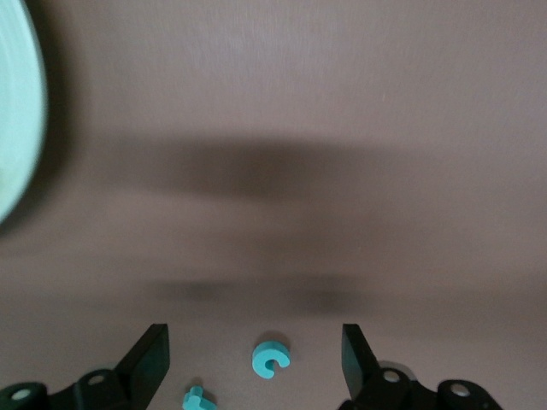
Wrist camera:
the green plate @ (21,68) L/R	left
